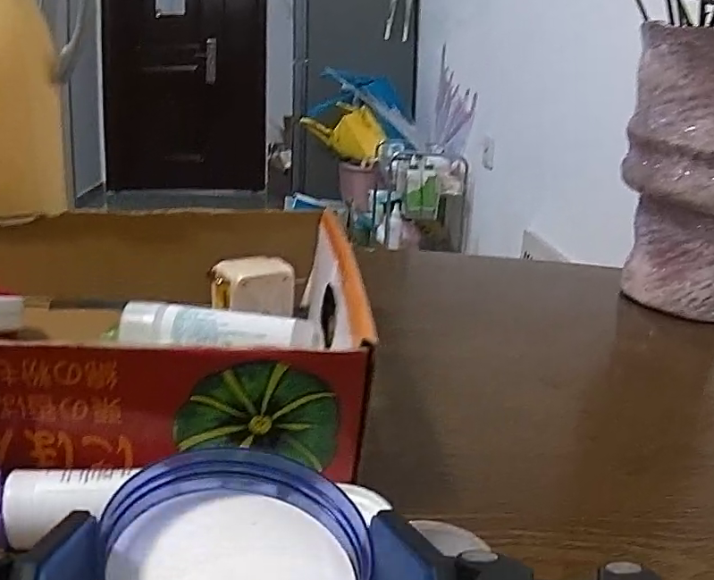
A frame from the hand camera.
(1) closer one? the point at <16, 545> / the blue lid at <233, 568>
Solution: the blue lid at <233, 568>
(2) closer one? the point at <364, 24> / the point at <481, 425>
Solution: the point at <481, 425>
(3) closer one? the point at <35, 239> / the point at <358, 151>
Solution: the point at <35, 239>
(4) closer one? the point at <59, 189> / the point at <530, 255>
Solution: the point at <59, 189>
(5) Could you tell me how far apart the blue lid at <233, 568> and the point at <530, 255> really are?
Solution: 143.9 cm
